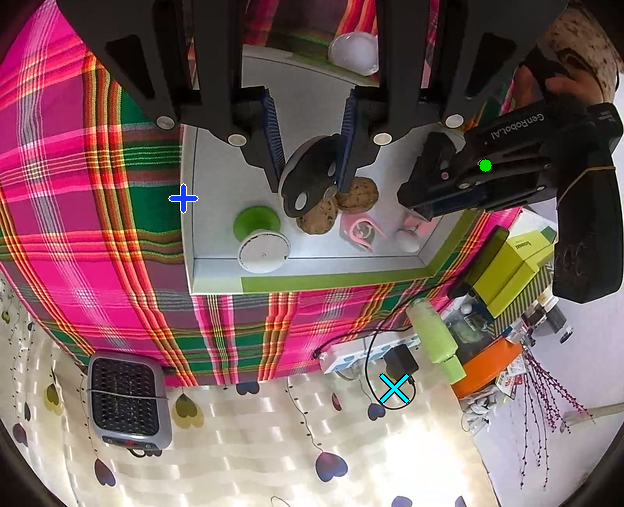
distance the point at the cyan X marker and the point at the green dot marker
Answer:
Around 57.0 cm, point to point.
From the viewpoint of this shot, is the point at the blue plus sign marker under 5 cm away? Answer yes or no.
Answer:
no
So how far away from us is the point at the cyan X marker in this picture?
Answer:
Depth: 49.2 cm.
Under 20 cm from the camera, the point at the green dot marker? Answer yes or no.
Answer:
yes
